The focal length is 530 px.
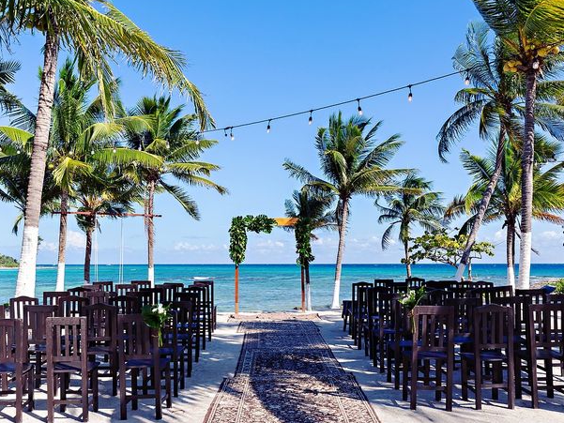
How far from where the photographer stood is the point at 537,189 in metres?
15.9

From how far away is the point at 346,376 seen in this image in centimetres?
671

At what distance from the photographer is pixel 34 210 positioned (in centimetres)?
848

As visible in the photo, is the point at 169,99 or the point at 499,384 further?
the point at 169,99

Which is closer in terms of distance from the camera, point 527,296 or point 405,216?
point 527,296

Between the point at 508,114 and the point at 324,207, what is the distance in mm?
6593

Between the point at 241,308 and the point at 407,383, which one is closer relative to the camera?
the point at 407,383

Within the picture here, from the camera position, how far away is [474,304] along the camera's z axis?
6013 mm

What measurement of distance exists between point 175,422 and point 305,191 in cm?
1278

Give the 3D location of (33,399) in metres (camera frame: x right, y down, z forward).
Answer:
(-2.45, 1.85, 5.19)

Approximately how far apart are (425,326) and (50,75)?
288 inches

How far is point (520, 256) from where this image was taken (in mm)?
9411

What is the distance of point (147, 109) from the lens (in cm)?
1917

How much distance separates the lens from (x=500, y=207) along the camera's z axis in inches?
695

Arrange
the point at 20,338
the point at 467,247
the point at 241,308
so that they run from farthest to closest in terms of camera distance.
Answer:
the point at 241,308, the point at 467,247, the point at 20,338

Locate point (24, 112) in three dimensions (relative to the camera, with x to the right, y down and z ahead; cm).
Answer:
(-673, -260, 1384)

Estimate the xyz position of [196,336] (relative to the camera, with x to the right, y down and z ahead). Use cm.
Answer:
(-129, 189, 801)

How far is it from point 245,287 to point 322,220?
79.1 ft

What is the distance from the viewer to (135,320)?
501 cm

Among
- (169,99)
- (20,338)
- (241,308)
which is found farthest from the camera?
(241,308)

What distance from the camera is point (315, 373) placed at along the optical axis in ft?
22.5

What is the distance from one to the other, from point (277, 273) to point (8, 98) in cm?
6265

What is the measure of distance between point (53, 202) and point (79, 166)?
611 centimetres
